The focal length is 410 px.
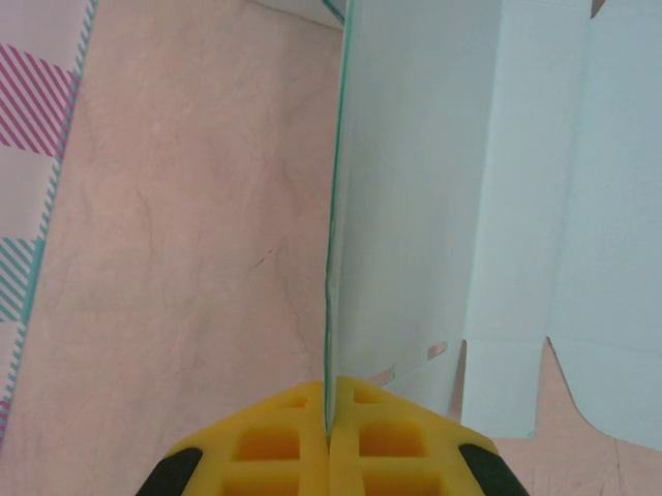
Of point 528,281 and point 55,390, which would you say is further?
point 55,390

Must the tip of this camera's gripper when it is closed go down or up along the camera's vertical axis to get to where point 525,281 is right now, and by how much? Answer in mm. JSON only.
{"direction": "up", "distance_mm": 21}

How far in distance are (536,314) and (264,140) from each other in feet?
0.634

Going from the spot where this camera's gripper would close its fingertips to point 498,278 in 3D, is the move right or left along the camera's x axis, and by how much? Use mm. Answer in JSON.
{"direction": "right", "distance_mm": 76}

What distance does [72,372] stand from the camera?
14.00 inches

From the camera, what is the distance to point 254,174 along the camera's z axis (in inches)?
10.78

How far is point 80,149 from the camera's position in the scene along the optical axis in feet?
1.226

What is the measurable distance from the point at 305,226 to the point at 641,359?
17.7 centimetres

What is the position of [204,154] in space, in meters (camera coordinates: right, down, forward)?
(-0.089, -0.070, 0.298)

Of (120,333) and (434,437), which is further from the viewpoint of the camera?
(120,333)

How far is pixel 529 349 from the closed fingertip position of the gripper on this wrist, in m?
0.127

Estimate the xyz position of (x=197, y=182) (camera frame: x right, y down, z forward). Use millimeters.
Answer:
(-94, -49, 299)

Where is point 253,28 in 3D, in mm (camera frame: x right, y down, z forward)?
(-50, -156, 284)

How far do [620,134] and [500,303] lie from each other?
87 millimetres

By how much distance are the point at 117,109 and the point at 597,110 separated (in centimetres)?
35.3

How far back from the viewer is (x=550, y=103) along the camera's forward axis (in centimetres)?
17.6

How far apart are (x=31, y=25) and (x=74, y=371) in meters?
0.317

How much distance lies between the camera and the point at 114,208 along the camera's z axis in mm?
343

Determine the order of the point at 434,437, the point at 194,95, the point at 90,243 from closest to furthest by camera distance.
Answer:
the point at 434,437 → the point at 194,95 → the point at 90,243

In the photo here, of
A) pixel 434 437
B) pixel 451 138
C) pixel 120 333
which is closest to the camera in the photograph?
pixel 434 437

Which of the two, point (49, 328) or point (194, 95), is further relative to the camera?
point (49, 328)

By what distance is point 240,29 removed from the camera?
28.9cm

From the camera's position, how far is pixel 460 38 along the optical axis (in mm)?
155

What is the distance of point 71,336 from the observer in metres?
0.360

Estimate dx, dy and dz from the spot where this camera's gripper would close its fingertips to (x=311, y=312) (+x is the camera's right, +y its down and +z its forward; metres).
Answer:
(-0.009, 0.003, 0.154)

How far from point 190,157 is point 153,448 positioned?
0.724ft

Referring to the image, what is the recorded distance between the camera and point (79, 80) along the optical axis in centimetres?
39.9
